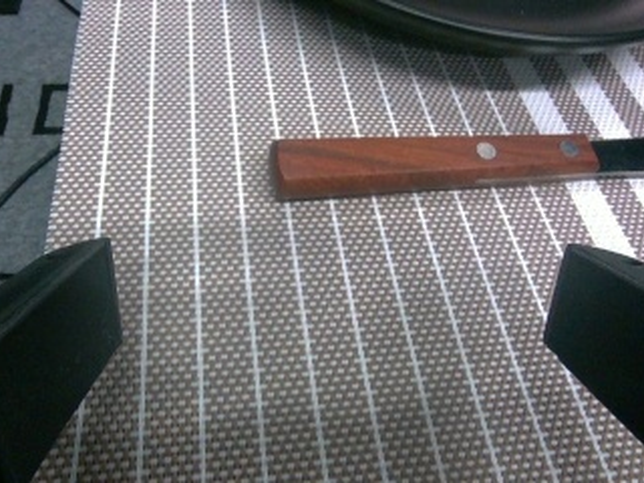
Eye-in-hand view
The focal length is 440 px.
Operator: From this vantage point, how far off is the brown wooden handle?
(A) 12.2 cm
(B) 7.4 cm
(C) 19.9 cm
(D) 32.6 cm
Robot: (A) 12.2 cm
Operator: What gripper opening do I need for the brown wooden handle?
(A) 1.5 cm
(B) 3.1 cm
Robot: (A) 1.5 cm
